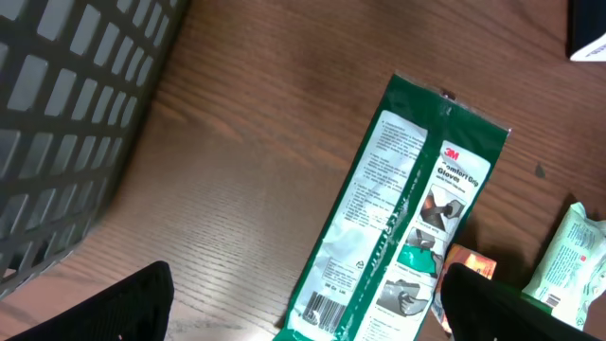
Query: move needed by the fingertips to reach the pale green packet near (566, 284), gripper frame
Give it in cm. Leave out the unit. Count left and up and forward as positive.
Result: -26.6, -16.8, +15.7
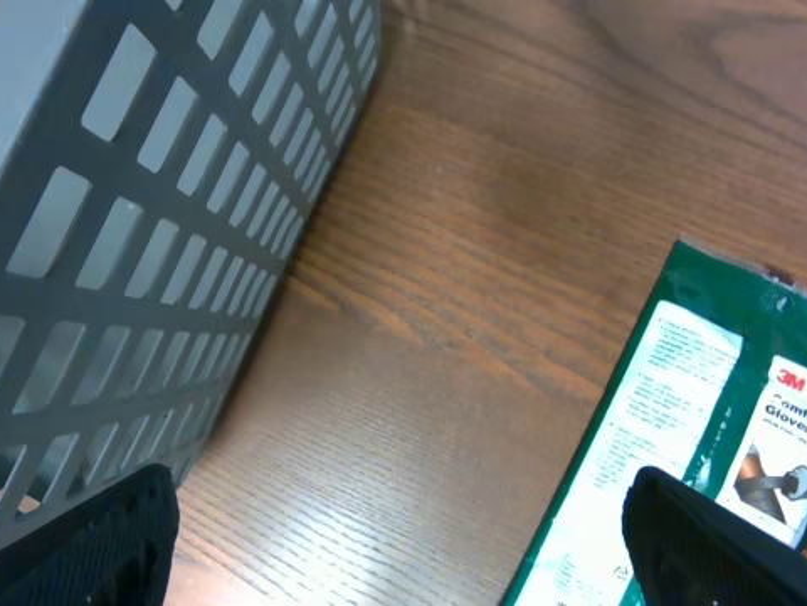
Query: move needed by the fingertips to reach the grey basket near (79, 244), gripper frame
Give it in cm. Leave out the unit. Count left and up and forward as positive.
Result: +7.6, +2.7, +5.4
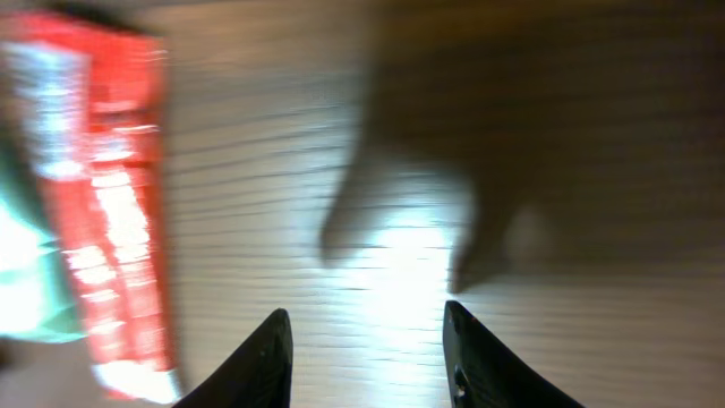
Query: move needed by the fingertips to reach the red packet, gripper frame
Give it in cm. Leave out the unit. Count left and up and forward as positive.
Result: +6.7, +6.5, +2.4
